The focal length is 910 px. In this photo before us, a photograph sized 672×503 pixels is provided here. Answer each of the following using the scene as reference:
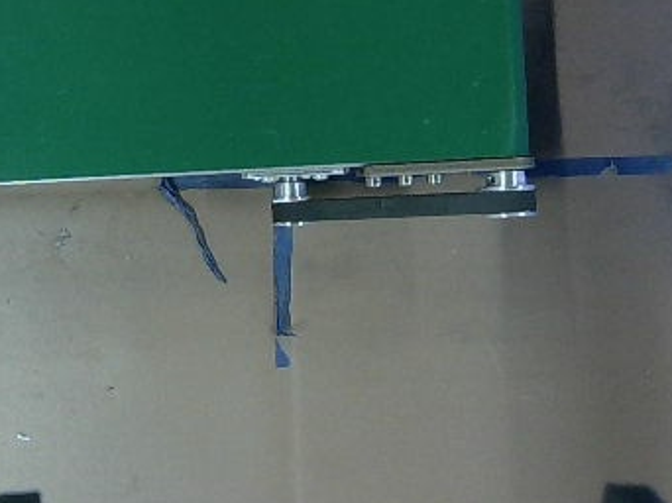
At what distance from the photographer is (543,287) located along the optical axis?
508 mm

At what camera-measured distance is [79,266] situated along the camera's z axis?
0.478 metres

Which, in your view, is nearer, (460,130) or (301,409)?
(460,130)

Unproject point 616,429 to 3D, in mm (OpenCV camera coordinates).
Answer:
(150, 95, 518)

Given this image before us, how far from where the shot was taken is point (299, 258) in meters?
0.491

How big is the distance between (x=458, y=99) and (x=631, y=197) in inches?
5.54

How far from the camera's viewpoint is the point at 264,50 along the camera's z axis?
412 mm

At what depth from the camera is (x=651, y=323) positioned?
516 millimetres

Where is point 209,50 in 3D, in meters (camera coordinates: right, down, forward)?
(-0.058, -0.092, 0.409)

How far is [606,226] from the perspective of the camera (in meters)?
0.510

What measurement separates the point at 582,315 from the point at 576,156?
0.086 m

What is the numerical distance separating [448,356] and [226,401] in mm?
121

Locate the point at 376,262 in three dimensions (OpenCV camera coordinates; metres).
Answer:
(0.021, 0.006, 0.496)

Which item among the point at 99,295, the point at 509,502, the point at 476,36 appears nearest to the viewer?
the point at 476,36

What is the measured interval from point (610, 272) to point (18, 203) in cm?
32.0

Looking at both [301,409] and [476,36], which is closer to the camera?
[476,36]

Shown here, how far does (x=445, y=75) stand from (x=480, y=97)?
19 millimetres

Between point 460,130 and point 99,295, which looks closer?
point 460,130

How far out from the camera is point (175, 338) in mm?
487

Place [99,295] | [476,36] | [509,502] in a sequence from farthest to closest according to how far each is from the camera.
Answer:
[509,502]
[99,295]
[476,36]

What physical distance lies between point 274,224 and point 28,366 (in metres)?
0.151

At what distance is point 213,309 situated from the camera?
488 millimetres

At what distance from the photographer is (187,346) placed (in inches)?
19.21
